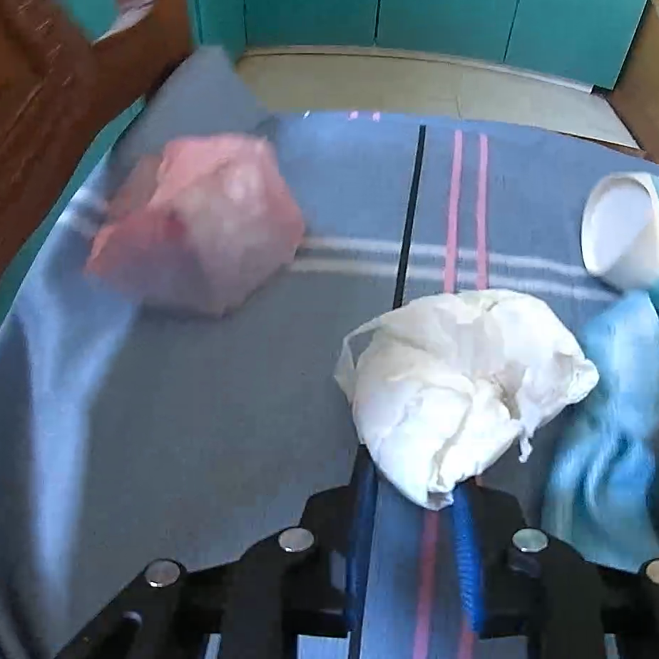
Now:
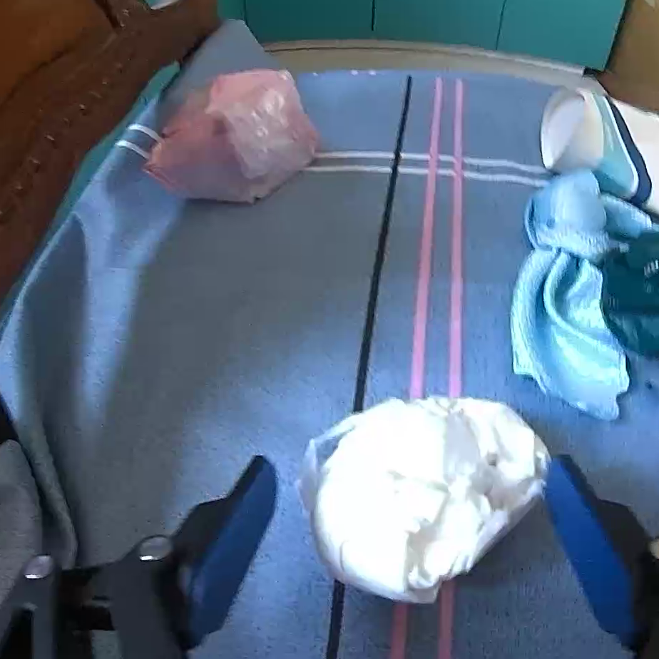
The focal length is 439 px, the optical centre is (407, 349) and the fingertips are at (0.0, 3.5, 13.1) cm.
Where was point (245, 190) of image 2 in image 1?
[212, 300]
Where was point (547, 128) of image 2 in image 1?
[590, 217]
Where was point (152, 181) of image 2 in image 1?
[97, 280]
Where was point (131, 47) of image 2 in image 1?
[63, 102]
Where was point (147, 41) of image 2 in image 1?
[85, 91]
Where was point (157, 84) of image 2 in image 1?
[104, 139]
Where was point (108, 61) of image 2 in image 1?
[32, 126]
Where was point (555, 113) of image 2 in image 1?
[602, 199]
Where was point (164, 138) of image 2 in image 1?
[111, 221]
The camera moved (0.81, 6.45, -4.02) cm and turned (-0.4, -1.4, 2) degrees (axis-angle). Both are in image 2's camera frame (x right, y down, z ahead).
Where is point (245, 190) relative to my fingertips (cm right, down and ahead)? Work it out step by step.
Match in image 1: (212, 300)
Lens distortion: too large to triangulate
Depth by eye ≈ 20.7 cm
Right of the camera ≈ -8.4 cm
Down from the camera ≈ -8.3 cm
Offset = (right, down, depth) - fingertips = (-8.4, -8.3, 20.7) - (0.0, 3.5, 13.1) = (-8.4, -11.8, 7.6) cm
Is that point where the fingertips would close? no
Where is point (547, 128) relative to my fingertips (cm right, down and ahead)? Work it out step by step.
Match in image 1: (590, 217)
Lens distortion: too large to triangulate
Depth by eye ≈ 23.4 cm
Right of the camera ≈ 8.5 cm
Down from the camera ≈ -13.5 cm
Offset = (right, down, depth) - fingertips = (8.5, -13.5, 23.4) - (0.0, 3.5, 13.1) = (8.5, -17.0, 10.3) cm
Is that point where the fingertips would close? no
